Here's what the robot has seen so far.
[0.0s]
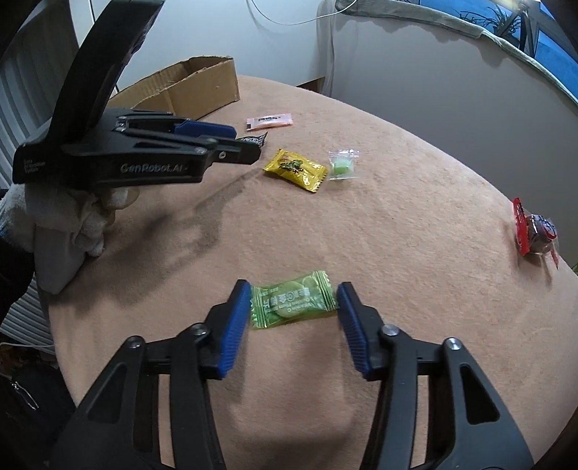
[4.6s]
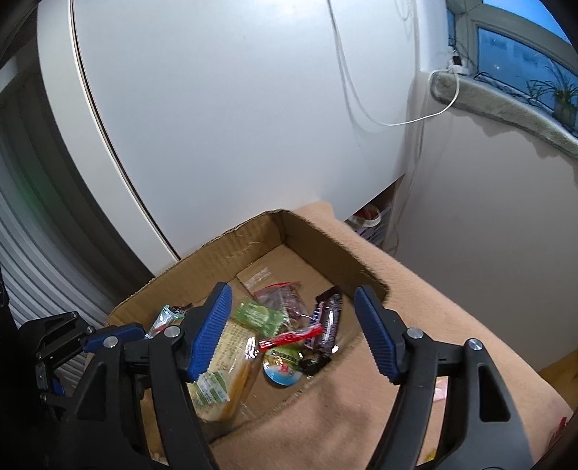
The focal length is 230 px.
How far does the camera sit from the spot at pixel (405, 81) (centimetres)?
Approx. 37.9 centimeters
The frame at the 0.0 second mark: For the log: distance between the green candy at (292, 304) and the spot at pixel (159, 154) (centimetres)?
Approx. 10.3 centimeters
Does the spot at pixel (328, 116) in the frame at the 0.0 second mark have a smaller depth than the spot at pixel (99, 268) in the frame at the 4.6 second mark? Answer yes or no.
Yes
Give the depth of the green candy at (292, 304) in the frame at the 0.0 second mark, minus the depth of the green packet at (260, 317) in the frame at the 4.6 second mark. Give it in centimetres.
-6.9 centimeters
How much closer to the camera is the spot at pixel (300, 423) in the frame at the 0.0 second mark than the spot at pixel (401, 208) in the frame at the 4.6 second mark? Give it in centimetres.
61.0 centimeters
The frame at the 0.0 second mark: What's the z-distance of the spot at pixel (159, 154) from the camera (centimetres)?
Approx. 9.0 centimeters
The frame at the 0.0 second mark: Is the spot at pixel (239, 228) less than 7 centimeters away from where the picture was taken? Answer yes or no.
No
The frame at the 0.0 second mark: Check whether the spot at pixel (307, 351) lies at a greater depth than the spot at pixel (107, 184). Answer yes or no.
Yes
